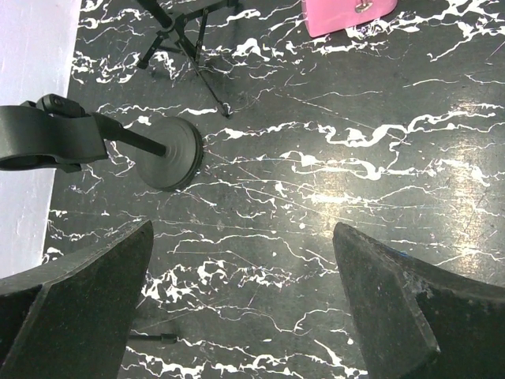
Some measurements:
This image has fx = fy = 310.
- gripper lateral delta to the tripod stand @ (172, 21): Left: 9.1 cm.
- jaw tip to the small round-base stand @ (170, 171) distance: 30.7 cm.
- depth of the tripod stand @ (172, 21): 37.8 cm.
